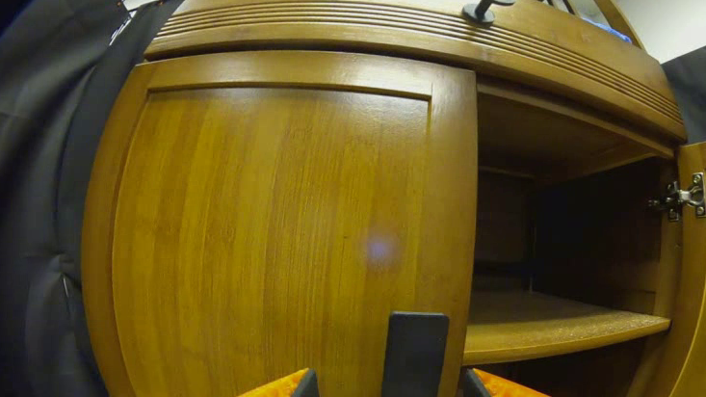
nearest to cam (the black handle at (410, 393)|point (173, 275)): black handle at (410, 393)
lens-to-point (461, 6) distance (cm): 21.5
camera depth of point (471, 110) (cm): 19.4
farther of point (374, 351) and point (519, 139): point (519, 139)
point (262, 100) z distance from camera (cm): 19.4
